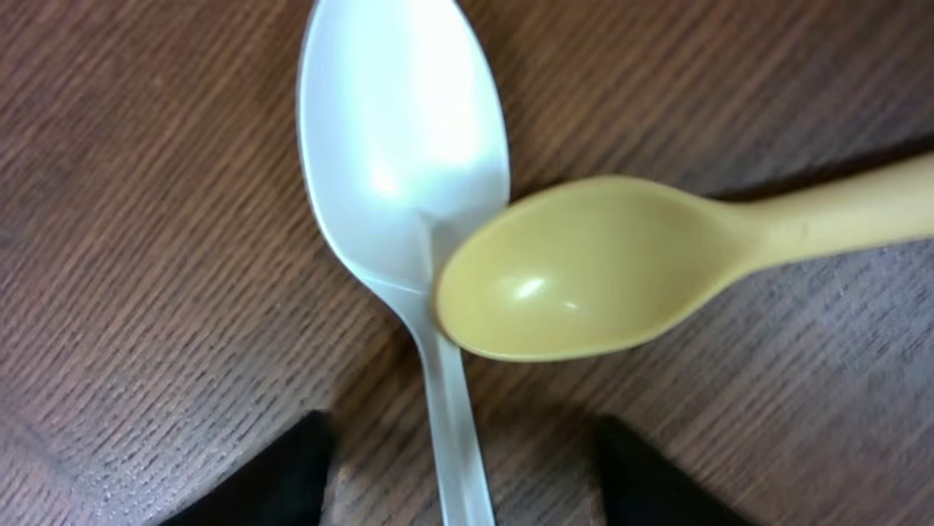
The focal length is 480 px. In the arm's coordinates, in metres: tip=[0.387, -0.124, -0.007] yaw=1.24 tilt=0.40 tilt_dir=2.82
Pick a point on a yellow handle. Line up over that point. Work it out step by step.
Yellow handle: pixel (870, 211)
Going straight down, the gripper lands at: (461, 427)
Error right in the image ≈ 0.077 m
Error up in the image ≈ 0.046 m
Image right, in the arm's axes = (cos(yaw), sin(yaw)) = (cos(1.24), sin(1.24)) = (0.325, 0.946)
Image up, in the arm's axes = (-sin(yaw), cos(yaw)) = (-0.946, 0.325)
Move = error right × image right + error up × image up = 0.077 × (0.325, 0.946) + 0.046 × (-0.946, 0.325) = (-0.018, 0.088) m
Goal = tip + move = (0.387, -0.124) + (-0.018, 0.088) = (0.369, -0.036) m
Distance to move = √((-0.018)² + 0.088²) = 0.090 m
Lined up to begin with (within 0.02 m)? 0.090 ≥ 0.02, so no
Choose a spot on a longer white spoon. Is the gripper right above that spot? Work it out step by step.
Longer white spoon: pixel (400, 114)
Going straight down, the gripper lands at: (461, 427)
Error right in the image ≈ -0.012 m
Error up in the image ≈ 0.063 m
Image right, in the arm's axes = (cos(yaw), sin(yaw)) = (cos(1.24), sin(1.24)) = (0.325, 0.946)
Image up, in the arm's axes = (-sin(yaw), cos(yaw)) = (-0.946, 0.325)
Move = error right × image right + error up × image up = -0.012 × (0.325, 0.946) + 0.063 × (-0.946, 0.325) = (-0.063, 0.009) m
Goal = tip + move = (0.387, -0.124) + (-0.063, 0.009) = (0.324, -0.115) m
Distance to move = √((-0.063)² + 0.009²) = 0.064 m
Lined up (within 0.02 m)? 0.064 ≥ 0.02, so no
